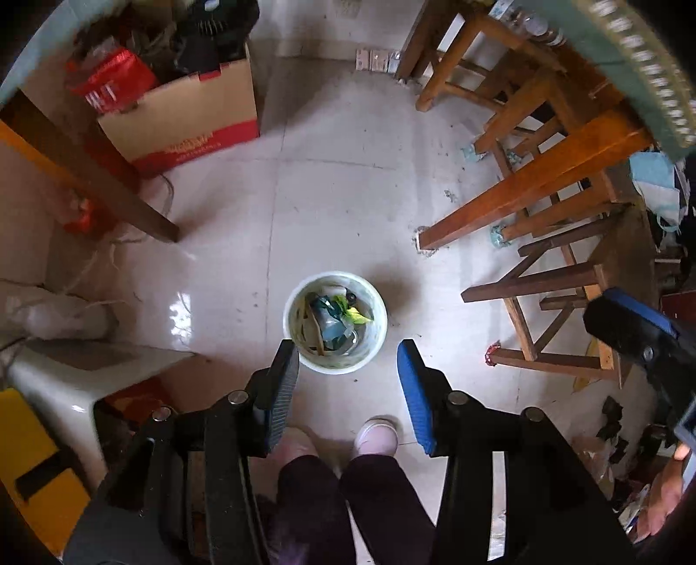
Of the surface at [456, 277] and the surface at [237, 351], which one is farther from the camera? Format: JSON
=> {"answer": "surface at [456, 277]"}
Could you estimate how much farther the surface at [394, 104] is from the camera than the surface at [262, 349]? I need it in mm. Format: JSON
=> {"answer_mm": 161}
Is the separation between the surface at [266, 147] and the camera under 900 millimetres? Format: JSON
=> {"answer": true}
Along the viewing direction, how far away is the surface at [199, 147]? I need it in mm. Format: JSON
=> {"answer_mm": 567}
how far apart the surface at [244, 352] and the surface at [456, 277]
I need it in mm. Format: JSON
=> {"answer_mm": 580}
Is the surface at [244, 352] nearer than 300 millimetres to the camera or not? Format: JSON
=> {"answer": false}
Distance of the surface at [199, 147] relative to the surface at [266, 147]? I need it in mm. Format: JSON
=> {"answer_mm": 190}
